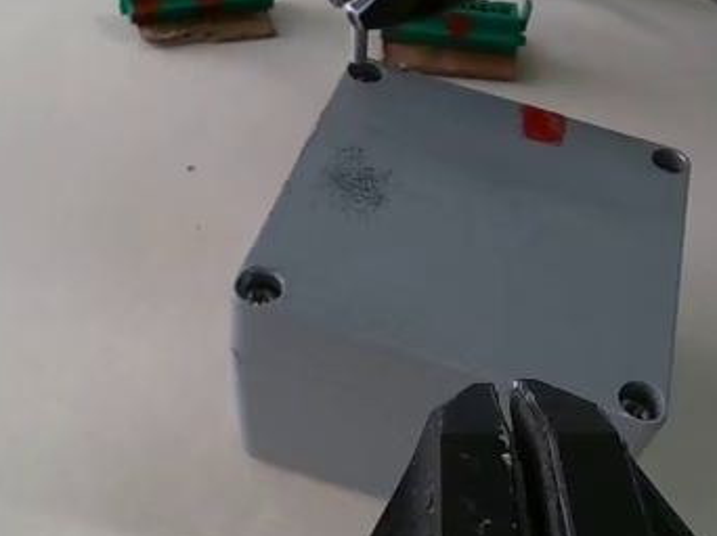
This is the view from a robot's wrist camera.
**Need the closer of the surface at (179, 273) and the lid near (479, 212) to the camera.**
The lid near (479, 212) is the nearer one.

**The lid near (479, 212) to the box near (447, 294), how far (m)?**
The distance is about 0.022 m.

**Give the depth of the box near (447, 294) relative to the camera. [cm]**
Maybe 14.6 cm.

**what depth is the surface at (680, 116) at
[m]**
It's 0.276 m away.

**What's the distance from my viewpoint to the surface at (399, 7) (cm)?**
About 17.5 cm from the camera.

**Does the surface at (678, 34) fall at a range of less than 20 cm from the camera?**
no

